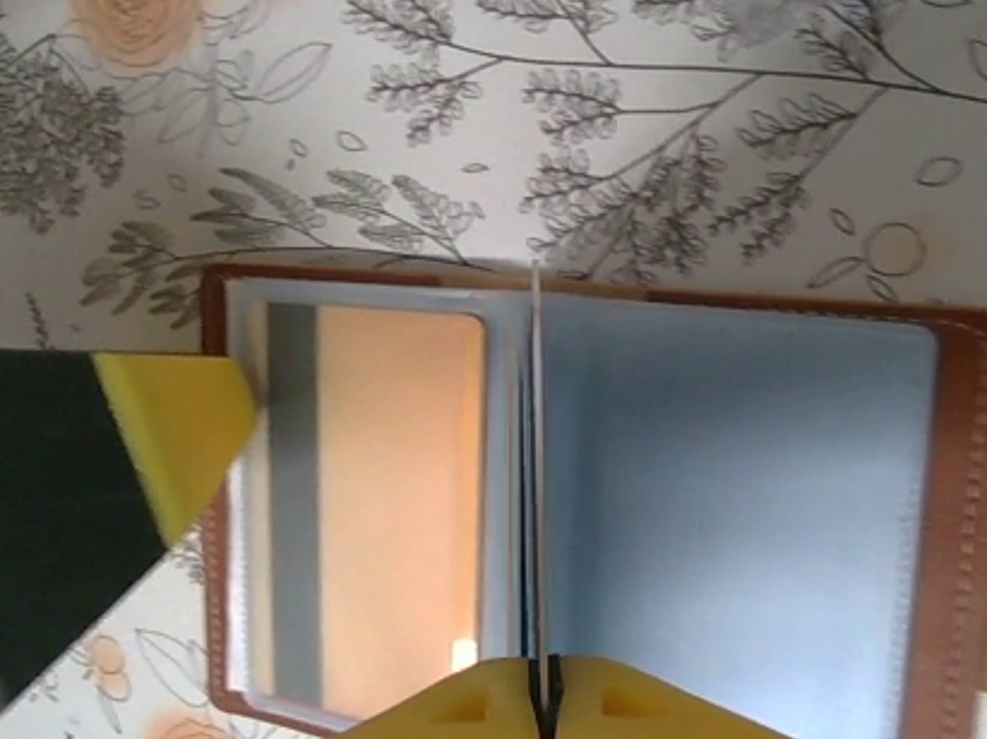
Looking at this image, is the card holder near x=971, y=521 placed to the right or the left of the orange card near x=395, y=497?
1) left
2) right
2

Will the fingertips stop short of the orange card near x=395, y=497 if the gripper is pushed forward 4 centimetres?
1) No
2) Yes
2

